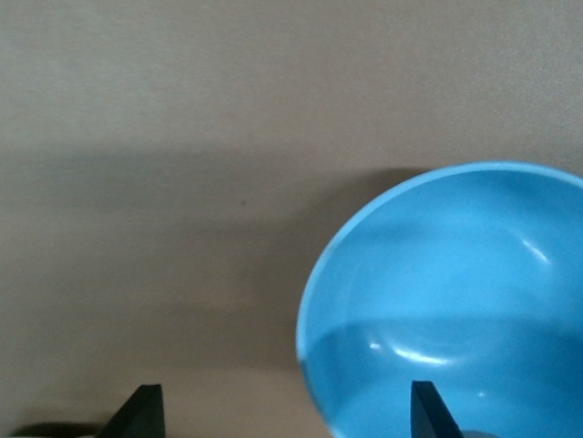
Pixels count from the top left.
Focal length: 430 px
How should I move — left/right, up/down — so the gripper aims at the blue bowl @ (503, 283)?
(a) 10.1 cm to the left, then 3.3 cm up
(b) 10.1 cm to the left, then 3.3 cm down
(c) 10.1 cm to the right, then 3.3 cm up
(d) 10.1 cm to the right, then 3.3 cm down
c
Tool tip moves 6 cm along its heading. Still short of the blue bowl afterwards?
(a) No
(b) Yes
a
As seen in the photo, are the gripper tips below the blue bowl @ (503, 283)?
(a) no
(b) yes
b
